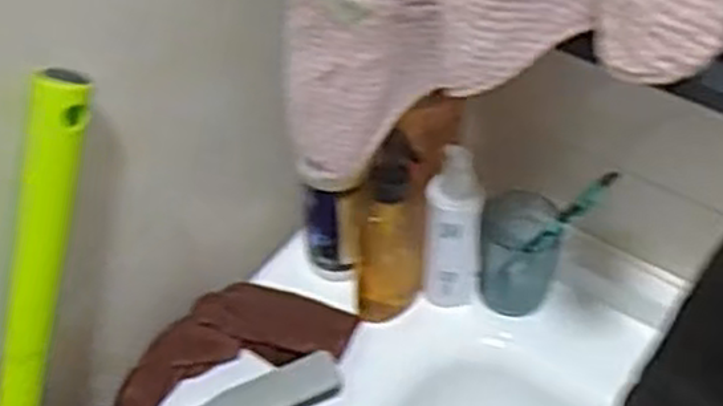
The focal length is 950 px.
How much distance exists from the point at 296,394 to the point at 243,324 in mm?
75

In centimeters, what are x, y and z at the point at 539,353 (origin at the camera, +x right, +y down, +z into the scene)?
(15.9, 13.6, 87.2)

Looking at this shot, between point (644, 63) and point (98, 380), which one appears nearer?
point (644, 63)

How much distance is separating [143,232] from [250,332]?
126 millimetres

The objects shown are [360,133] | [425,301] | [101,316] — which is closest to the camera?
[360,133]

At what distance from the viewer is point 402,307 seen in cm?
87.6

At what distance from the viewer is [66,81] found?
583 millimetres

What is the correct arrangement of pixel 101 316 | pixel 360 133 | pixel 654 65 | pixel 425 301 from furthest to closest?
1. pixel 425 301
2. pixel 101 316
3. pixel 360 133
4. pixel 654 65

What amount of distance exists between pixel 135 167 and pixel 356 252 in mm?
200

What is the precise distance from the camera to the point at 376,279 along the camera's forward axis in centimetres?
83.3

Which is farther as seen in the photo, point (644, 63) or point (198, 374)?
point (198, 374)

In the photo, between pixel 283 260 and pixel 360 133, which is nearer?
pixel 360 133

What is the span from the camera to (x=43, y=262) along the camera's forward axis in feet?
1.99

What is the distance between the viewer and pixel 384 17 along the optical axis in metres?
0.59

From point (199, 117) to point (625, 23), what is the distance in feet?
1.53

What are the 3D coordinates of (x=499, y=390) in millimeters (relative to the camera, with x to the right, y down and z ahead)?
(123, 168, 865)

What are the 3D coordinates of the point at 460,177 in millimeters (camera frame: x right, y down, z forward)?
(80, -21, 780)

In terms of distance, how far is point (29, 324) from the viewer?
0.63 metres

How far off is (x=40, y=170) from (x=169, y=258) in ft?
0.88

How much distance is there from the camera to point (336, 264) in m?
0.86

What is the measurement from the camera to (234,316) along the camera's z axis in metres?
0.82

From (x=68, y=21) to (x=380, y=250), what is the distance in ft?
1.03

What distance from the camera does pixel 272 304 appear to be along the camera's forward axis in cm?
83.5
